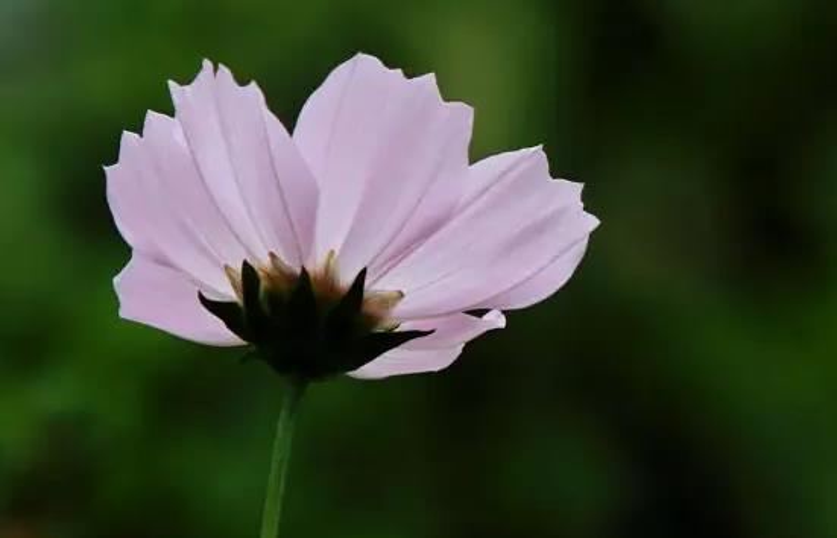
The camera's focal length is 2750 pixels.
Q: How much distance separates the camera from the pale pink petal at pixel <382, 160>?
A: About 36.7 centimeters.
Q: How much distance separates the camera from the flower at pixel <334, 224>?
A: About 37.7 centimeters.
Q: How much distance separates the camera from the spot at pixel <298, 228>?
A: About 37.4 centimeters.
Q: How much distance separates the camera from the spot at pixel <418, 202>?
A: About 36.7 centimeters.
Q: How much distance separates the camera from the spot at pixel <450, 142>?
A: About 37.0 centimeters.
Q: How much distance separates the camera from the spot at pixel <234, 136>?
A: About 36.9 centimeters.
